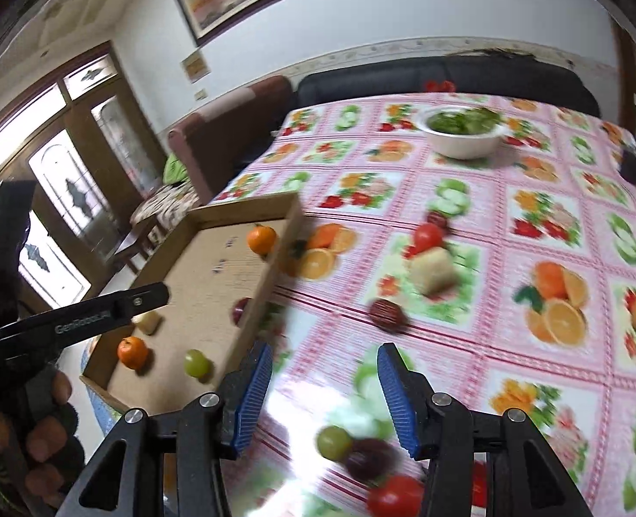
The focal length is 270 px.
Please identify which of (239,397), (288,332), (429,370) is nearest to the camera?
(239,397)

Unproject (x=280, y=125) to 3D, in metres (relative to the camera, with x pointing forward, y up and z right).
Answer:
(1.636, 0.897, -0.253)

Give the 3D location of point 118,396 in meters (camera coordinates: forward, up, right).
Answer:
(0.207, -0.147, -0.226)

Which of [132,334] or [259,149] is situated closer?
[132,334]

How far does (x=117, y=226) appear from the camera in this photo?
2.479 meters

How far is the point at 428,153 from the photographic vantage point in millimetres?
380

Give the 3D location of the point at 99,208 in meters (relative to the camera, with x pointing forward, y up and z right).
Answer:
(2.240, 0.620, -2.449)

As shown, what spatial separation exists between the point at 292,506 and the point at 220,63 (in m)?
2.647

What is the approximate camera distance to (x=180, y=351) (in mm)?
232

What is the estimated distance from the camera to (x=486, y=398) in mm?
132

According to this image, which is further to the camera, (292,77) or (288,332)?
(292,77)

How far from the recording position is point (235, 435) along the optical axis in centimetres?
6.3

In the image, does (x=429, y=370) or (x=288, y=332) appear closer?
(x=429, y=370)

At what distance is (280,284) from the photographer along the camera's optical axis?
27.0 cm

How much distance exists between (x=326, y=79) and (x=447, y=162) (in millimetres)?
1470

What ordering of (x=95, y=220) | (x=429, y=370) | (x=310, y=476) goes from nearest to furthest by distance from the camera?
1. (x=310, y=476)
2. (x=429, y=370)
3. (x=95, y=220)

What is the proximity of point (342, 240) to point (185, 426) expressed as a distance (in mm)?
252

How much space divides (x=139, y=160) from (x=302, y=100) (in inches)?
92.01

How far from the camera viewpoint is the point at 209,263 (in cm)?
32.8

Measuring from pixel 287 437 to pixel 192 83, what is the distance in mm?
2928

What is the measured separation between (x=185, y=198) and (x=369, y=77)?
149.4cm

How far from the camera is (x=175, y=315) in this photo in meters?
0.273

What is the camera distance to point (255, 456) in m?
0.148
